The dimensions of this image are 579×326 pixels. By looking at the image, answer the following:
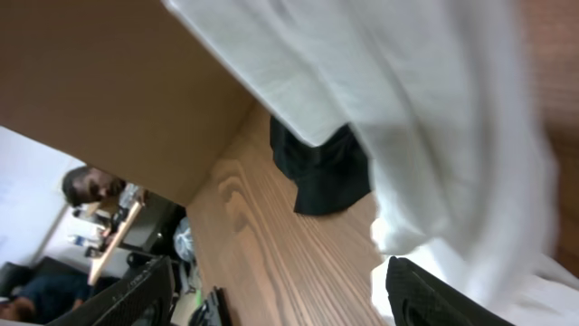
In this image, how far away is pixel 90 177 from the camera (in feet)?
4.110

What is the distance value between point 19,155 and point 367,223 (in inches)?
92.50

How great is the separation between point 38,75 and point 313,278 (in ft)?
2.270

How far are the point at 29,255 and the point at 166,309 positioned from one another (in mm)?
2746

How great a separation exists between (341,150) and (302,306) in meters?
0.223

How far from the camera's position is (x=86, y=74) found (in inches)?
25.70

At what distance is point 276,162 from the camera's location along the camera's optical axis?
0.579 metres

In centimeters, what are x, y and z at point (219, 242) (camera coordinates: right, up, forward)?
(-15.1, -17.9, 65.7)

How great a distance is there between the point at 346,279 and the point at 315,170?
0.522 feet

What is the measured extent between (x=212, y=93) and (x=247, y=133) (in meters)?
0.144

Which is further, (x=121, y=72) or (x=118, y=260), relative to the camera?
(x=118, y=260)

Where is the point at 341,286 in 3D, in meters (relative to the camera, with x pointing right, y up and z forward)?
(0.070, -0.158, 0.372)

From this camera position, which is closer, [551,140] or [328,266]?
[551,140]

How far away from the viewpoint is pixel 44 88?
627 mm

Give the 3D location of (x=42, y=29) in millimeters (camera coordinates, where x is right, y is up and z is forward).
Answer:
(-497, 270, 591)

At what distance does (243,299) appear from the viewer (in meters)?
0.504

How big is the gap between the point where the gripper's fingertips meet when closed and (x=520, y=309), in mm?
232

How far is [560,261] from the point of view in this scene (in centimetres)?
23.3

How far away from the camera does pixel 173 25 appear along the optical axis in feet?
2.285

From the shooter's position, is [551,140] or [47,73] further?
[47,73]

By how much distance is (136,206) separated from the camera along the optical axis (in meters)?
1.825

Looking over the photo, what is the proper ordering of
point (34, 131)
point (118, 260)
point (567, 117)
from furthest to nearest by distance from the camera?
point (118, 260) → point (34, 131) → point (567, 117)

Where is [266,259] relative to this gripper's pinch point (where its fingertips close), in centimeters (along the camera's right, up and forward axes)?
(-3.5, -13.3, 41.3)

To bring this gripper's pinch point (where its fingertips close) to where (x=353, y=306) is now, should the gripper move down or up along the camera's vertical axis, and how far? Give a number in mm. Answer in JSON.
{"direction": "down", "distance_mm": 137}

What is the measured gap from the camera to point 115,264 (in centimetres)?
225.8

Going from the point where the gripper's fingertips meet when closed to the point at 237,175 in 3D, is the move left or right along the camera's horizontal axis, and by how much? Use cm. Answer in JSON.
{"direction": "left", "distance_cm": 12.3}

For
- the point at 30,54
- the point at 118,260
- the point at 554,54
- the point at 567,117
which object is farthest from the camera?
the point at 118,260
